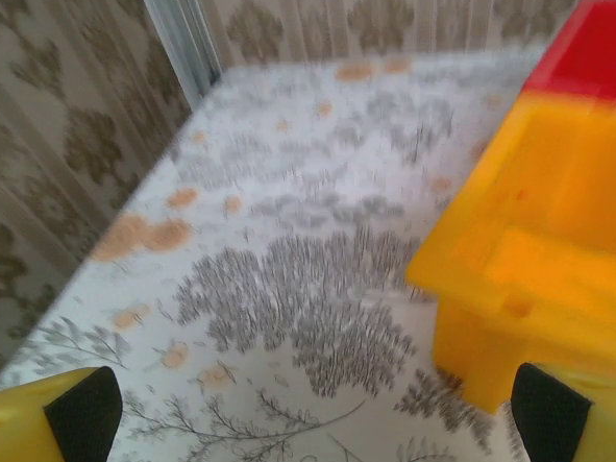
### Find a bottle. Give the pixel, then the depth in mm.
There isn't a bottle in this view.

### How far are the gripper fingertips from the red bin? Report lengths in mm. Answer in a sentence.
I'd put it at 267 mm.

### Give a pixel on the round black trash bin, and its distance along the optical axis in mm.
The camera can't see the round black trash bin from here.

